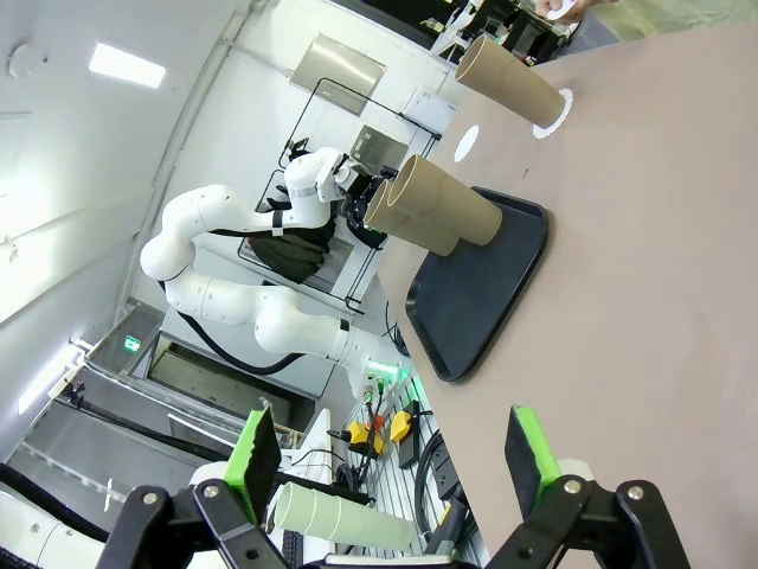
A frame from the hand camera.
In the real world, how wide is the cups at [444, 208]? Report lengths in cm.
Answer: 7.4 cm
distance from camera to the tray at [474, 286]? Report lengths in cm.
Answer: 61.6 cm
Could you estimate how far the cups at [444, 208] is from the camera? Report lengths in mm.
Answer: 585 mm
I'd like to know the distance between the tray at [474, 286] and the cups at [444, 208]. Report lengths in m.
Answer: 0.122 m
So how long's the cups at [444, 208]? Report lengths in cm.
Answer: 17.1 cm
